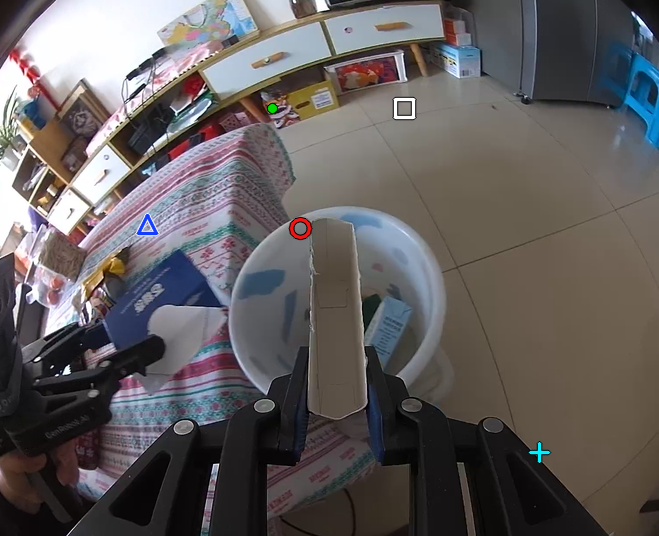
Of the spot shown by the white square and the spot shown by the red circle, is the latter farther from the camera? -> no
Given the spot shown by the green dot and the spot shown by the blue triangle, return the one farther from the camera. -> the spot shown by the green dot
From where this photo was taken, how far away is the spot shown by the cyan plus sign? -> around 284 mm
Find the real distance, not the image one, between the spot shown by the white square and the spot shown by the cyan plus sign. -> around 1072 mm
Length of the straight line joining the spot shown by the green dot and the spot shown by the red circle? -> around 881 mm
